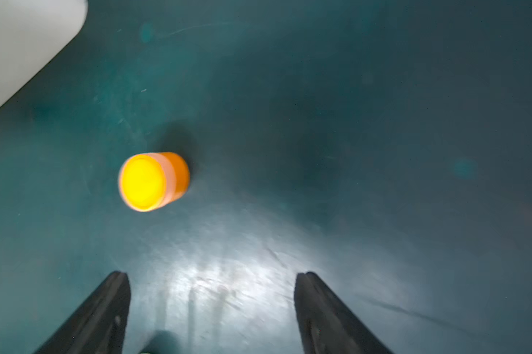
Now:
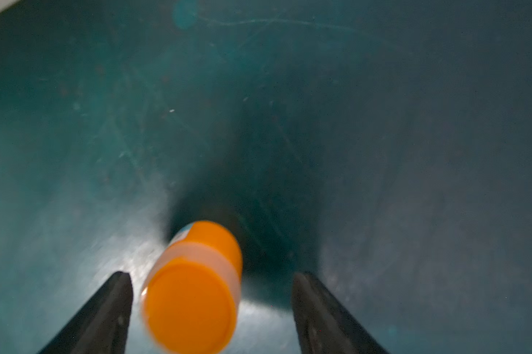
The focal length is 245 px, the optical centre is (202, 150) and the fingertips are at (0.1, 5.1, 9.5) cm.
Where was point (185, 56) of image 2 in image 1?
[148, 57]
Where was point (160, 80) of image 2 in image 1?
[137, 74]
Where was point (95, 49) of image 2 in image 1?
[102, 64]
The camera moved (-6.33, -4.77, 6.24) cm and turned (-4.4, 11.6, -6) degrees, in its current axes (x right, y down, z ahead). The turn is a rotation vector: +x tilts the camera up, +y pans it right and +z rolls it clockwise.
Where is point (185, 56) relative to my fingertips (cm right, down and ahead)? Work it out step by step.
In image 1: (148, 57)
Lens distortion: small
With the camera's turn undone = (148, 57) rotated by (4.4, -11.6, 6) degrees = (102, 19)
Disparity in x = 102 - 185 = -83 px
Pixels from centre = 102 - 202 = -100 px
Depth = (focal length × move right - pixels from centre × move ahead) / disparity = (245 × (-6.33) - (-100) × 6.24) / (-83) = (-1550.85 - (-624)) / (-83) = -926.85 / (-83) = 11.2 cm
Right of the camera ≈ -0.8 cm
Down from the camera ≈ -4.0 cm
From the fingertips = (right, down, depth) - fingertips = (-0.8, -4.0, 11.2) - (0.1, 5.1, 9.5) = (-0.9, -9.1, 1.7) cm
Between the fingers? no
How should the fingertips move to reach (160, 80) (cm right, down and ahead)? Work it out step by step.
In image 1: (137, 74)
Lens distortion: small
With the camera's turn undone = (137, 74) rotated by (4.4, -11.6, 6) degrees = (88, 36)
Disparity in x = 88 - 160 = -72 px
Pixels from centre = 88 - 202 = -114 px
Depth = (focal length × move right - pixels from centre × move ahead) / disparity = (245 × (-6.33) - (-114) × 6.24) / (-72) = (-1550.85 - (-711.36)) / (-72) = -839.49 / (-72) = 11.7 cm
Right of the camera ≈ -2.0 cm
Down from the camera ≈ -3.1 cm
From the fingertips = (right, down, depth) - fingertips = (-2.0, -3.1, 11.7) - (0.1, 5.1, 9.5) = (-2.1, -8.2, 2.2) cm
Between the fingers? no
